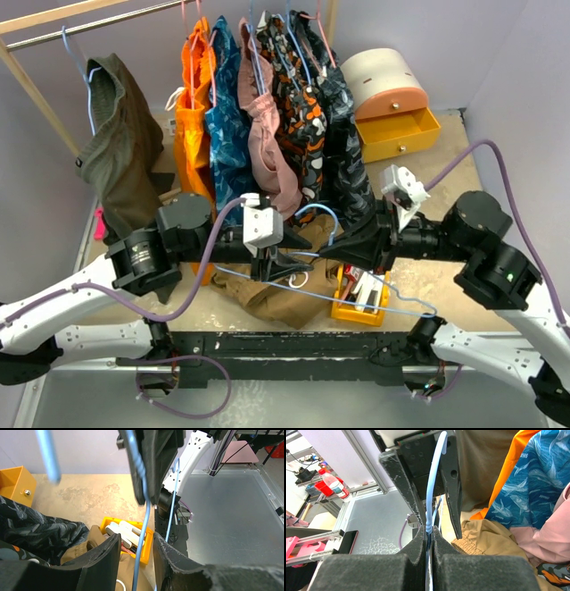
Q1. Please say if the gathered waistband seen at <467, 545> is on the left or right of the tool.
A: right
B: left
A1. A: right

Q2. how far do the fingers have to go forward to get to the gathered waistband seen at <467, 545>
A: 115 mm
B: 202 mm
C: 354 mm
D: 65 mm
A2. A: 115 mm

